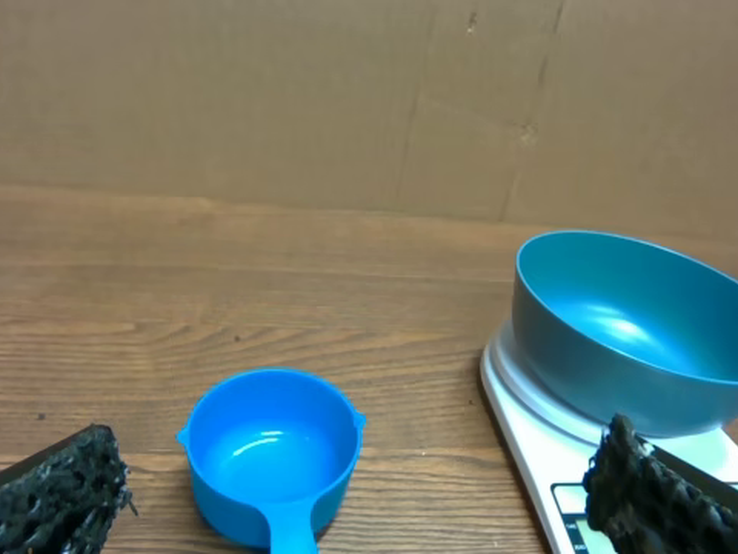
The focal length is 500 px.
Question: Distance from camera: which is greater, the spot at pixel (x=109, y=77) or the spot at pixel (x=214, y=313)?
[A] the spot at pixel (x=214, y=313)
[B] the spot at pixel (x=109, y=77)
Answer: [B] the spot at pixel (x=109, y=77)

Question: how far away is the spot at pixel (x=686, y=140) from the camera in this shot
[A] 136.2 cm
[B] 606.7 cm
[C] 287.5 cm
[D] 64.5 cm
Answer: [D] 64.5 cm

Question: what depth is the spot at pixel (x=122, y=266) at
[A] 44.1 cm
[B] 28.2 cm
Answer: [A] 44.1 cm

